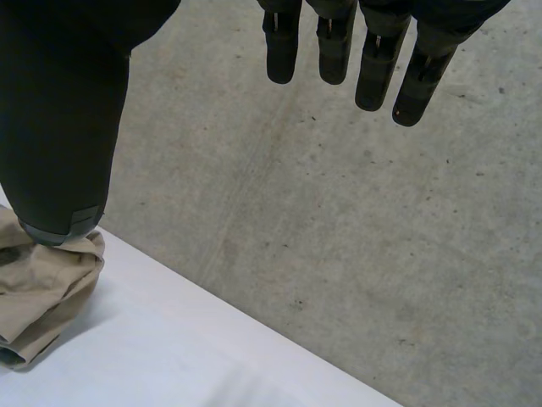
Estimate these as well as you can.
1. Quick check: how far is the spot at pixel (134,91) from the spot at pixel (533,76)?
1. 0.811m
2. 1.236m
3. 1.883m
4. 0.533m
1.
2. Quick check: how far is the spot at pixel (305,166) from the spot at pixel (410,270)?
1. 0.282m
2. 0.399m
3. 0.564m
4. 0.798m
1.
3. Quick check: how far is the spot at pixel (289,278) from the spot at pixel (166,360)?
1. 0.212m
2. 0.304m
2.
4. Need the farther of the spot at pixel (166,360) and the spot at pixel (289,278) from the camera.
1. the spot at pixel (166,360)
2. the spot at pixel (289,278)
2.
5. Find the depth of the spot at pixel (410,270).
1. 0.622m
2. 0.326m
1.
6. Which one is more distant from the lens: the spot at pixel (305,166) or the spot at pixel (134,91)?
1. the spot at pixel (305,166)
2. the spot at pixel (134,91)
2.
